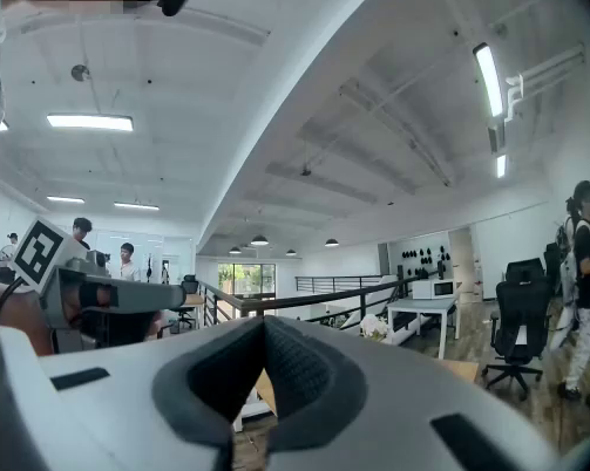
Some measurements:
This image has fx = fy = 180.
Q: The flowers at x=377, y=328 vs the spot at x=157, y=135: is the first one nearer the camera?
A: Yes
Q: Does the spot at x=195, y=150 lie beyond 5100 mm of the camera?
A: No
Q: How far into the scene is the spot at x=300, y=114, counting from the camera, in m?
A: 0.926 m
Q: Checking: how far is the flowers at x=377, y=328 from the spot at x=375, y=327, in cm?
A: 0.7 cm
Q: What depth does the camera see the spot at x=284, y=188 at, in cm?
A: 492.0 cm
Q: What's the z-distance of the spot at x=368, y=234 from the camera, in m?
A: 6.789 m
